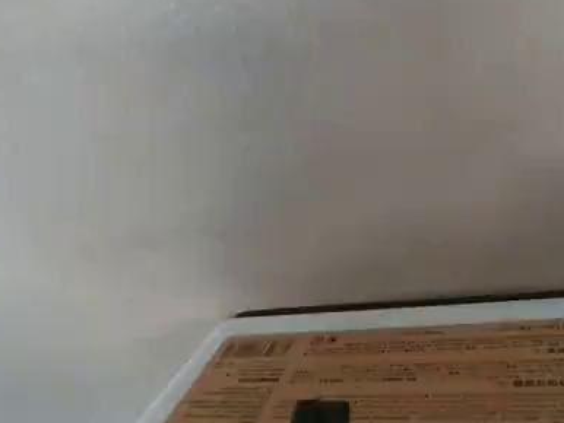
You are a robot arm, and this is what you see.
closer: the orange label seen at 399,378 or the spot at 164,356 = the orange label seen at 399,378
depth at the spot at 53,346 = 13.4 inches
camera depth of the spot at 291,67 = 8.1 inches
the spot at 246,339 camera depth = 9.6 inches
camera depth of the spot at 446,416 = 6.4 inches
